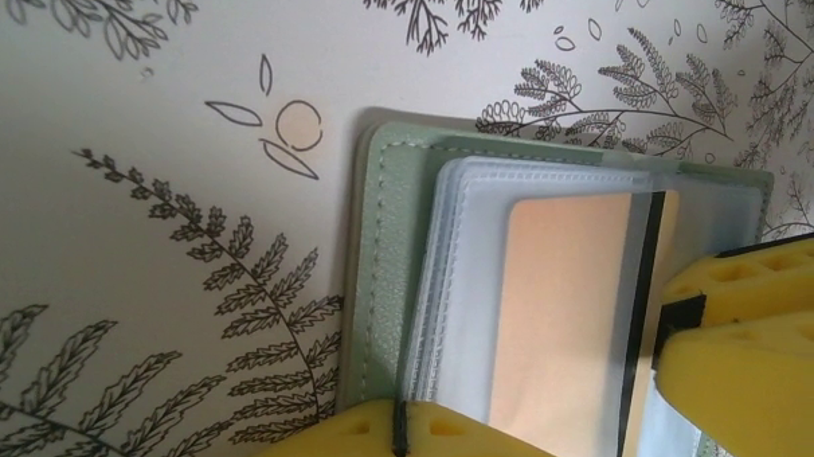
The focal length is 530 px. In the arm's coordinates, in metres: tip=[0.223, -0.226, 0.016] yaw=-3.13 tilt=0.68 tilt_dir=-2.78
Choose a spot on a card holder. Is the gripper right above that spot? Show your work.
Card holder: at (384, 276)
Where the gripper would land: (383, 415)
Gap right in the image ≈ -0.002 m
Gap up in the image ≈ 0.028 m
Image right, in the arm's axes = (cos(yaw), sin(yaw)) = (cos(-3.13), sin(-3.13)) = (-1.000, -0.012)
Image up, in the arm's axes = (-sin(yaw), cos(yaw)) = (0.012, -1.000)
Move = gap right × image right + gap up × image up = -0.002 × (-1.000, -0.012) + 0.028 × (0.012, -1.000) = (0.002, -0.028) m
New position = tip + move = (0.223, -0.226) + (0.002, -0.028) = (0.225, -0.254) m
Length of the move = √(0.002² + (-0.028)²) = 0.028 m
Lined up (within 0.02 m)? 0.028 ≥ 0.02, so no
